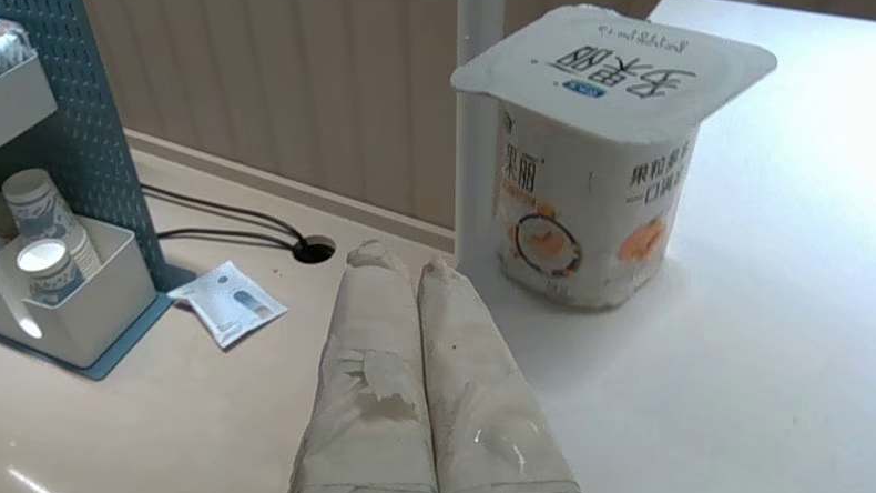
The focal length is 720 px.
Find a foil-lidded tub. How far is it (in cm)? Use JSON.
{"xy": [598, 153], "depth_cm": 17.2}
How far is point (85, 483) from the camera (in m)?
0.747
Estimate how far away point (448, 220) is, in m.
0.940
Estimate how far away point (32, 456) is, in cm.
77.6
